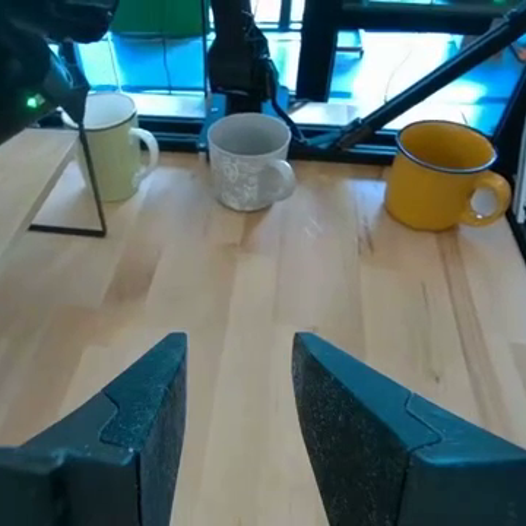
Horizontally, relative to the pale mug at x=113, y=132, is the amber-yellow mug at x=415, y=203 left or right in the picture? Right.
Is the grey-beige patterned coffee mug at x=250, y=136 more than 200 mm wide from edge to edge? No.
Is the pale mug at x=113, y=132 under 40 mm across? No.
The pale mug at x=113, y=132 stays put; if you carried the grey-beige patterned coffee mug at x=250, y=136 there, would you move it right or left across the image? Left.
